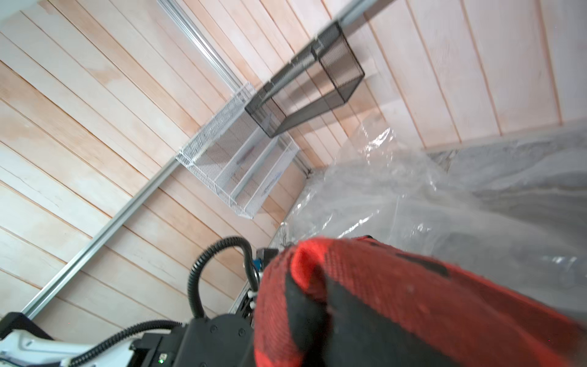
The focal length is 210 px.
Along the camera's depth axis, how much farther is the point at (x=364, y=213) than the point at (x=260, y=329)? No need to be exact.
Looks like 50 cm.
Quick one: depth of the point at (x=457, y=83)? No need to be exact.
About 44 cm from the camera.
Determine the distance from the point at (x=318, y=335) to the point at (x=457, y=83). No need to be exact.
About 58 cm.
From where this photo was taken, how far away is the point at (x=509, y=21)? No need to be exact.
The camera is 34 cm from the point at (x=509, y=21).
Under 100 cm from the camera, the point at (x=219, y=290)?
yes
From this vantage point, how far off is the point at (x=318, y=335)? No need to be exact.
Somewhere near 6 cm.
